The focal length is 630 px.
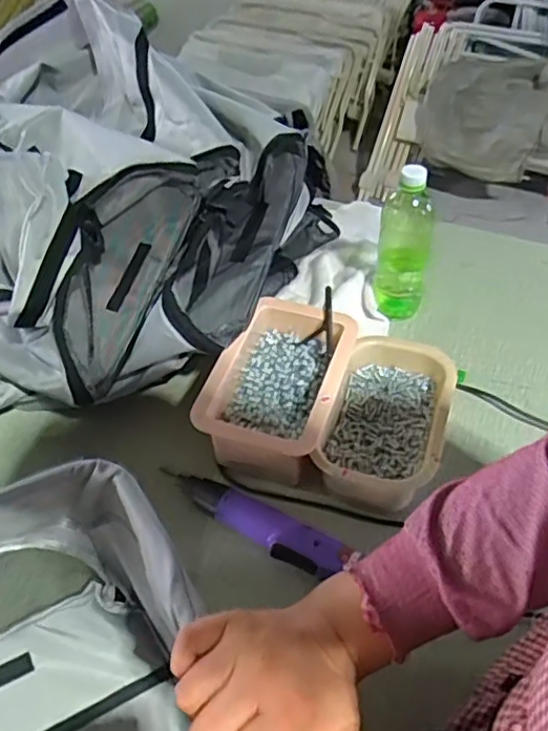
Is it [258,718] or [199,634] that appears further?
[199,634]

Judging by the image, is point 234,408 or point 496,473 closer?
point 496,473

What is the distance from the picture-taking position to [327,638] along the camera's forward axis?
1.246ft

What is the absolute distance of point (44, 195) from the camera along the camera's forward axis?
0.655m

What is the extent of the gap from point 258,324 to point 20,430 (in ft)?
1.081

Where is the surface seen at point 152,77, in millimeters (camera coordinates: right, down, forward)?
(-159, -376, 827)

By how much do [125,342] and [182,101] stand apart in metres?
0.342

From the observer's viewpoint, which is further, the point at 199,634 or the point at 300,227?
the point at 300,227

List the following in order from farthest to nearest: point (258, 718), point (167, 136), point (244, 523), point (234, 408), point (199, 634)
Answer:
point (167, 136) → point (234, 408) → point (244, 523) → point (199, 634) → point (258, 718)

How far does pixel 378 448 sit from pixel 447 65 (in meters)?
2.346

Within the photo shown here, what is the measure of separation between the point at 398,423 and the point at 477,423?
109 millimetres

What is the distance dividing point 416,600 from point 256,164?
1.879 ft

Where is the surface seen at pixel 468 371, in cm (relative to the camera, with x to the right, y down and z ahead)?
(24.5, 0.8, 80.0)

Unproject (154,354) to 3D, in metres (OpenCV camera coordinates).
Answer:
(-0.132, -0.012, 0.690)

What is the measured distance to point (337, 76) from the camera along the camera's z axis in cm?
264.8

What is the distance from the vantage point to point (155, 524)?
425 millimetres

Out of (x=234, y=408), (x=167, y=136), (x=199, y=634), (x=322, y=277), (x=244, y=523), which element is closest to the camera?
(x=199, y=634)

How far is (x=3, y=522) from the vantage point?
457 mm

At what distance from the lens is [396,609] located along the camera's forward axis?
0.376 m

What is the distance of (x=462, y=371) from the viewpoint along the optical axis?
2.604 ft

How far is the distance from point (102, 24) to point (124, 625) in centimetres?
77.2

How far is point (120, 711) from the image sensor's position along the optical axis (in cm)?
53.0

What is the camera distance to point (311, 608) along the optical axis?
395 mm
